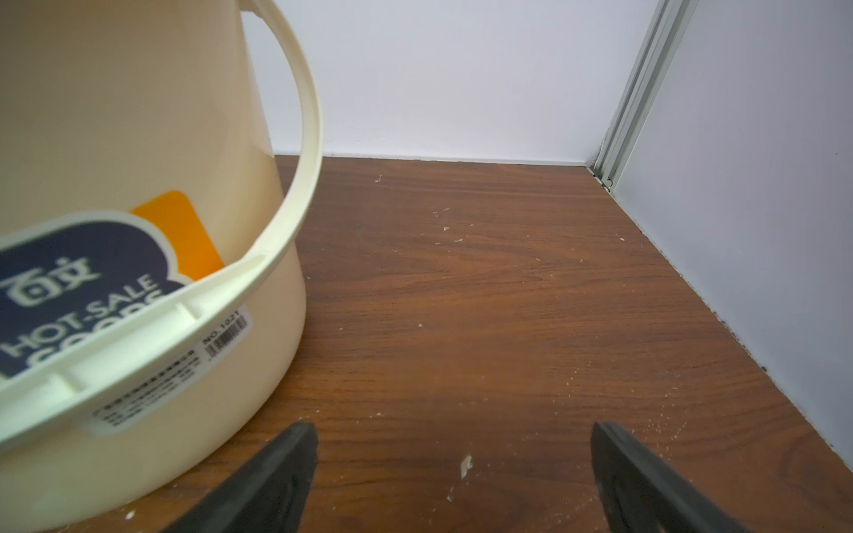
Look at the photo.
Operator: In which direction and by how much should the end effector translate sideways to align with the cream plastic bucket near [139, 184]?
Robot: Left: 88 millimeters.
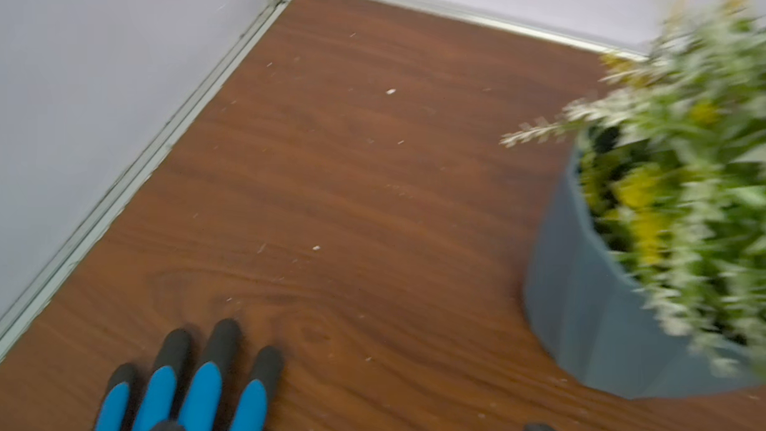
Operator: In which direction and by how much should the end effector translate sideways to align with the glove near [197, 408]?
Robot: Left: 84 millimeters.
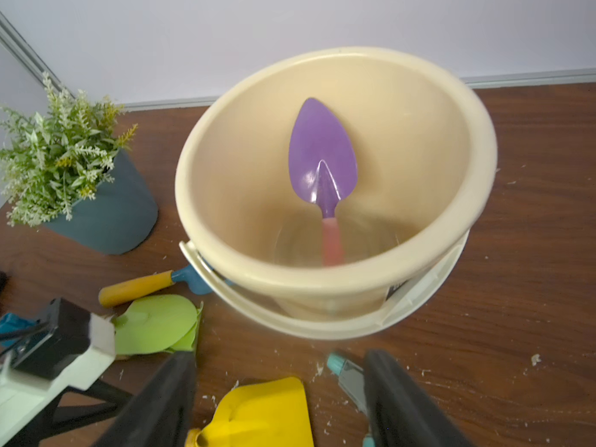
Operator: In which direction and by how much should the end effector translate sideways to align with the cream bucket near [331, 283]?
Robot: Right: 34 millimeters.
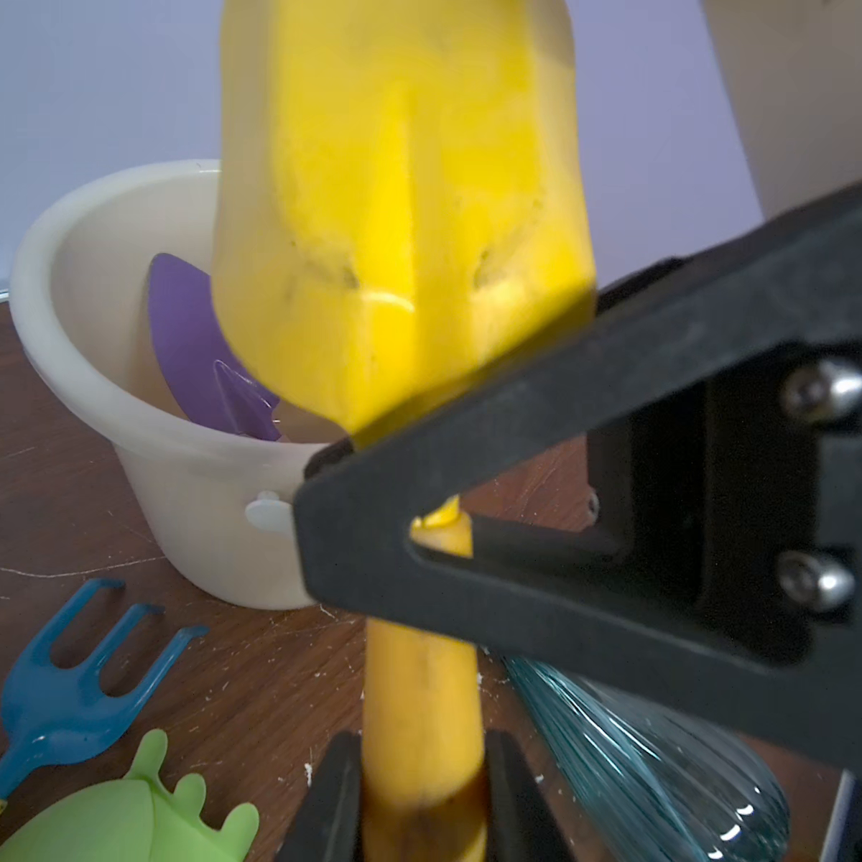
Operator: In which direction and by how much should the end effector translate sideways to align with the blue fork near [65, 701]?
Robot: Left: 181 millimeters.
